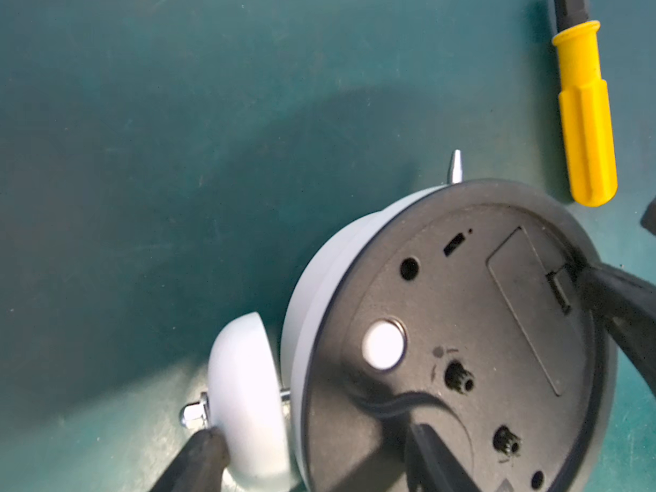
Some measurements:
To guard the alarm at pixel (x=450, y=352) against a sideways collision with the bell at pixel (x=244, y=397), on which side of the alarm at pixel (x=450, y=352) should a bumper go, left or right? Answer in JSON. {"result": "left"}
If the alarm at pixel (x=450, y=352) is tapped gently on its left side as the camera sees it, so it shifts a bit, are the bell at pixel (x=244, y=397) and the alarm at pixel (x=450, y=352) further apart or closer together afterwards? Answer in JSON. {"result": "further apart"}
